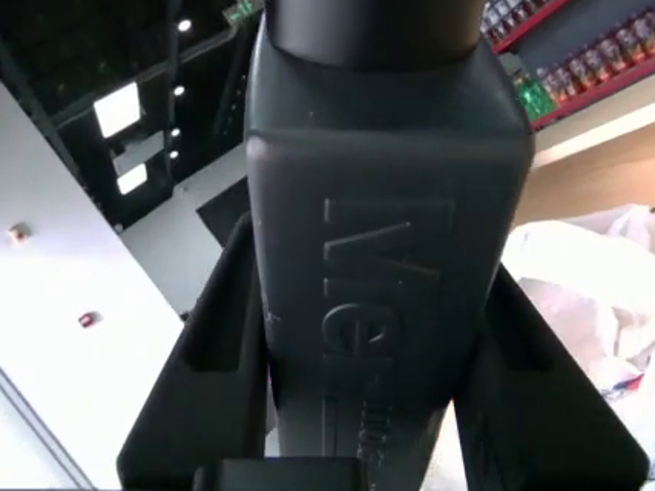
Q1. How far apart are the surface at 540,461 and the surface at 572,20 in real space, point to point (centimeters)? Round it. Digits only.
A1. 249

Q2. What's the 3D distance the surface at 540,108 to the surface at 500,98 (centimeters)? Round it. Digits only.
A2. 266

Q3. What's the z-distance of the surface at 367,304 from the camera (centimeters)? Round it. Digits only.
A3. 7

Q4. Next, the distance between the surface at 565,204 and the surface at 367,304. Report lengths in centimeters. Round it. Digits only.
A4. 84

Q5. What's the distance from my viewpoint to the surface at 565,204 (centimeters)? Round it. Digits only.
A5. 82

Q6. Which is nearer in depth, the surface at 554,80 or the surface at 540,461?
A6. surface at 540,461

